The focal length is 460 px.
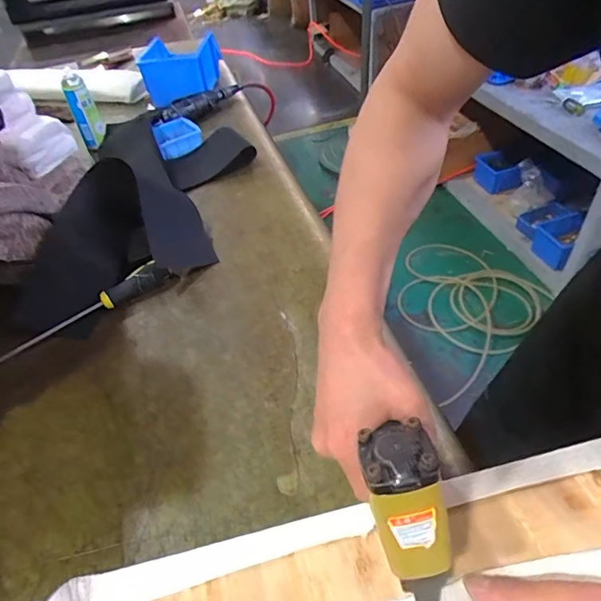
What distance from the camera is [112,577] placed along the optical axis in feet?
1.25

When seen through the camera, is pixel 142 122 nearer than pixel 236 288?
No

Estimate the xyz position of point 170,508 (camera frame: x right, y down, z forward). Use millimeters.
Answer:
(-127, 202, 446)

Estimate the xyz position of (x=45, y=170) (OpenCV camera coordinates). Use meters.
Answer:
(-0.408, -0.209, 0.734)

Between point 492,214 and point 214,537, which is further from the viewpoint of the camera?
point 492,214

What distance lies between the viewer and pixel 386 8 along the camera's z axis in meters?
2.14

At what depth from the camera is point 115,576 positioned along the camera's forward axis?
381 mm

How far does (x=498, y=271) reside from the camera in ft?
5.60

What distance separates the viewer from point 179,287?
67.1 centimetres

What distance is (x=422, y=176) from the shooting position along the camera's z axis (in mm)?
376

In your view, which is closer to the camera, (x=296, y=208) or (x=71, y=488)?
(x=71, y=488)

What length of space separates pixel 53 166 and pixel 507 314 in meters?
1.40

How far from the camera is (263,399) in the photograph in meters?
0.53

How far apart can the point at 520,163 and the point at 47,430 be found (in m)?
1.85

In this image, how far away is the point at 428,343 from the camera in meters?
1.55

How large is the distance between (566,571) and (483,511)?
0.225 ft

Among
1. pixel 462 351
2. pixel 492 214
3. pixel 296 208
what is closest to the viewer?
pixel 296 208

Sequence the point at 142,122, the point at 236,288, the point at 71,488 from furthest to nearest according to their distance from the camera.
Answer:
the point at 142,122, the point at 236,288, the point at 71,488

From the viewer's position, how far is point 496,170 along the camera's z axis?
1.98 m

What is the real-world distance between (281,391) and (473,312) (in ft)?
3.98

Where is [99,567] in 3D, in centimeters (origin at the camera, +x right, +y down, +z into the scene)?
(-18.2, 24.1, 41.3)

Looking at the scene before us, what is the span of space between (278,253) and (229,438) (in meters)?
0.30

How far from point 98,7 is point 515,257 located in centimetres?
232.0
